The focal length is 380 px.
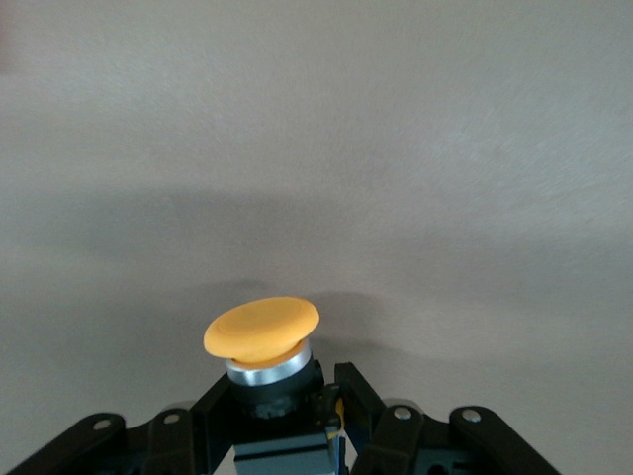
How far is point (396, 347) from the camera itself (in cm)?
18.5

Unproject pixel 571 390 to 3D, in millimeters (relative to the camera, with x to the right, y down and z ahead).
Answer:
(119, 71, 179)

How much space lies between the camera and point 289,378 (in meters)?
0.129

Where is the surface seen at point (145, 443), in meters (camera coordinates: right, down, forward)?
(-0.048, 0.057, 0.105)

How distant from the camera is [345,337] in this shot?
0.187 m

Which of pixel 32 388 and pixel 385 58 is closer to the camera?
pixel 385 58

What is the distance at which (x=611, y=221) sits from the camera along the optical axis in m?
0.168

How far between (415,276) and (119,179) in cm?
15.4

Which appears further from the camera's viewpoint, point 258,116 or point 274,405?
point 258,116

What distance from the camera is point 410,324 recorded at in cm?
18.3

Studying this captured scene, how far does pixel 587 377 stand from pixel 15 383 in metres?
0.297

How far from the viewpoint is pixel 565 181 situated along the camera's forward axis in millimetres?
169

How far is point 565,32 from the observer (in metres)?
0.162

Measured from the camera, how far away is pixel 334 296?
0.186 meters

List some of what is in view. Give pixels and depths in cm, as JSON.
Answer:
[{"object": "button", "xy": [264, 346], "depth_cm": 12.9}]

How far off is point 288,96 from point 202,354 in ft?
0.444

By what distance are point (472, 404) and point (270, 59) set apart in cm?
19.0
